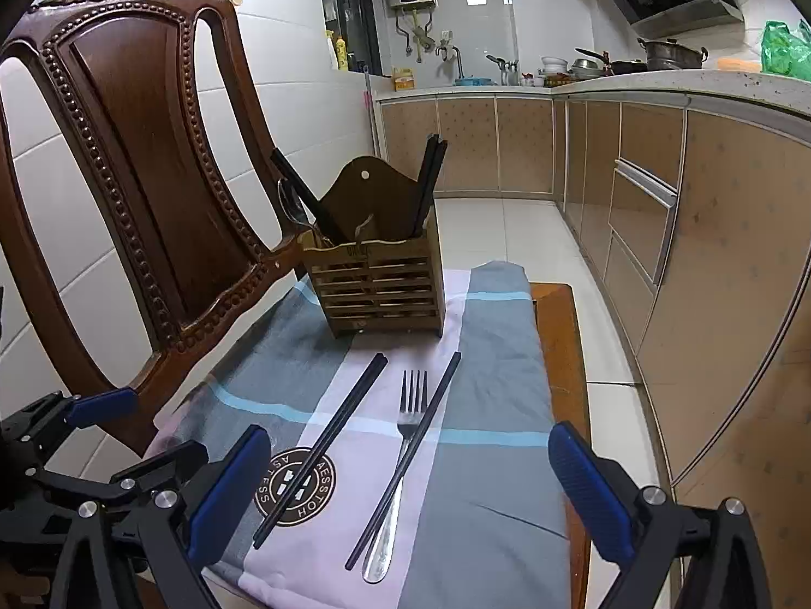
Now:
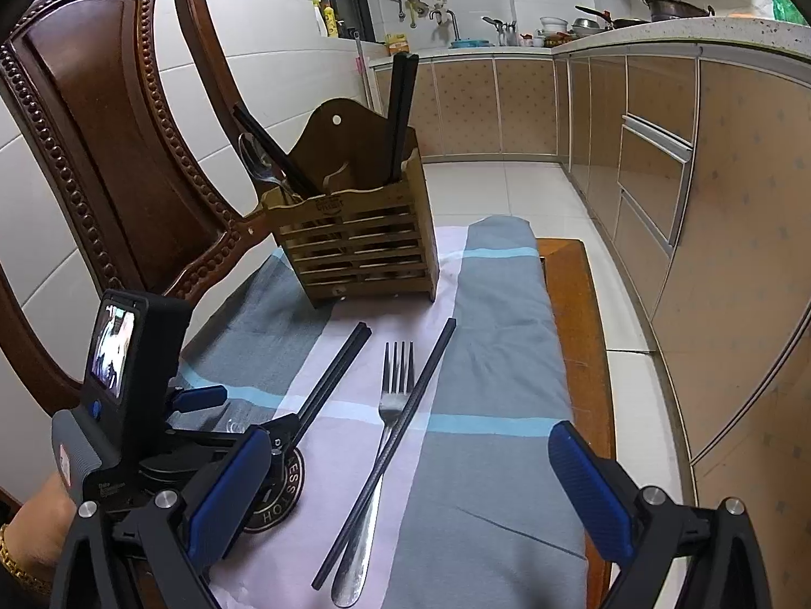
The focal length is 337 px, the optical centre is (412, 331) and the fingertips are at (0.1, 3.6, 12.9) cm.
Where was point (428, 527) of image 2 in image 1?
[442, 516]
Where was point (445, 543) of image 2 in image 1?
[457, 528]
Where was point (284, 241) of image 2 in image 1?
[313, 279]
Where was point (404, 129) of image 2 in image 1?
[429, 195]
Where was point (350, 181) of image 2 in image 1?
[374, 231]
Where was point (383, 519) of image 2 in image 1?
[405, 511]
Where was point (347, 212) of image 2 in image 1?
[373, 259]
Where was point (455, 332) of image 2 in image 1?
[460, 364]
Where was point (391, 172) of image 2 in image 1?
[414, 229]
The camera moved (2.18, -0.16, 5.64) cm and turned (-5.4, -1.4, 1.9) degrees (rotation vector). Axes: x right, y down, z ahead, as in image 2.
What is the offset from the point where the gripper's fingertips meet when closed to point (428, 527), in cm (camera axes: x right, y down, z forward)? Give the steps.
Match in image 1: (442, 516)
Lens distortion: large, but it has little effect on this depth
With the camera's turn undone = (442, 516) rotated by (5.4, 1.4, -1.9) degrees = (454, 476)
Parallax in y = 476 - 527 = -51 px
Pixels from centre = 476 - 331 = 145 px
Depth = (focal length * move down - pixels from centre * move ahead) / parallax = (337 * (-0.16) - 145 * 5.64) / (-51) = (-53.92 - 817.8) / (-51) = -871.72 / (-51) = 17.1 cm
Right of the camera ~ 0.9 cm
Down from the camera ~ 11.3 cm
Offset = (right, down, depth) - fingertips = (0.9, 11.3, 17.1) - (0.1, 3.6, 12.9) = (0.8, 7.7, 4.2) cm
If I closed now, would that point be between the fingertips? no
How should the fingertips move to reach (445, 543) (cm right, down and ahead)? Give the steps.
Match in image 1: (457, 528)
Lens distortion: large, but it has little effect on this depth
With the camera's turn undone = (457, 528) rotated by (5.4, 1.4, -1.9) degrees = (469, 486)
Parallax in y = 486 - 543 = -57 px
Pixels from centre = 486 - 331 = 155 px
Depth = (focal length * move down - pixels from centre * move ahead) / parallax = (337 * (-0.16) - 155 * 5.64) / (-57) = (-53.92 - 874.2) / (-57) = -928.12 / (-57) = 16.3 cm
Right of the camera ~ 1.9 cm
Down from the camera ~ 12.0 cm
Offset = (right, down, depth) - fingertips = (1.9, 12.0, 16.3) - (0.1, 3.6, 12.9) = (1.8, 8.4, 3.4) cm
If I closed now, would that point be between the fingertips? no
